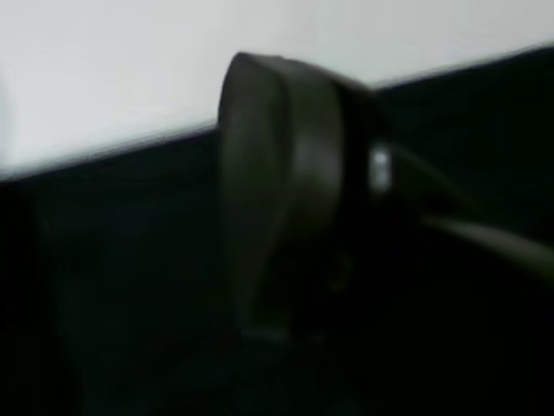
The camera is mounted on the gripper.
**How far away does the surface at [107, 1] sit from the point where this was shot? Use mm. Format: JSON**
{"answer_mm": 255}

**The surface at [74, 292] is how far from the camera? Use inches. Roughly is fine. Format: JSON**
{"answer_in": 10}

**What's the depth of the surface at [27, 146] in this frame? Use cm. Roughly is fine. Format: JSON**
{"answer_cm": 24}

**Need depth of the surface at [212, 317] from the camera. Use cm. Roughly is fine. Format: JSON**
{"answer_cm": 27}

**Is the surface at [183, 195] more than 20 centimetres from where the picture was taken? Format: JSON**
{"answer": true}

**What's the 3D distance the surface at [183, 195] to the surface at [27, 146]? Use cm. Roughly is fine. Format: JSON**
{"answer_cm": 7}

